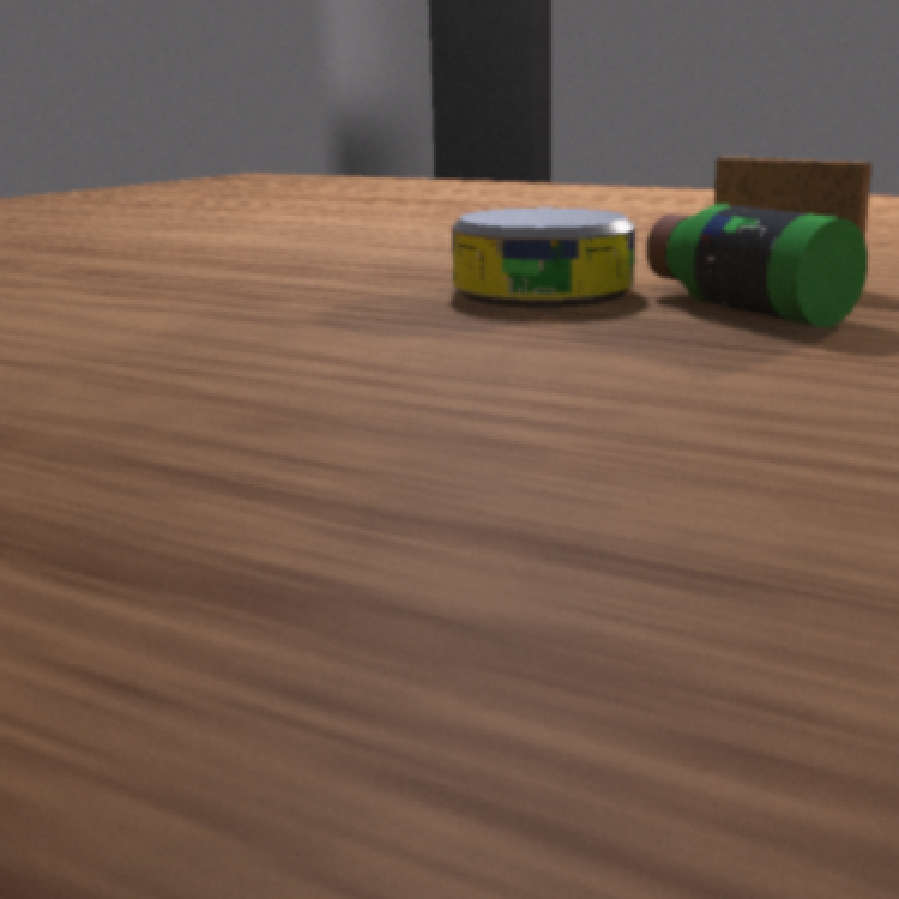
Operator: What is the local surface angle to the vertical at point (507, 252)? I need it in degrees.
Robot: 0
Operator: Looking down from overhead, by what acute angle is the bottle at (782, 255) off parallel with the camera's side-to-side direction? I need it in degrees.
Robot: 59
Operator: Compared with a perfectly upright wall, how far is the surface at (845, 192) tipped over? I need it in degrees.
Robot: 0
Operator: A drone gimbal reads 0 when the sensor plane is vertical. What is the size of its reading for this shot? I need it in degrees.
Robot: 20
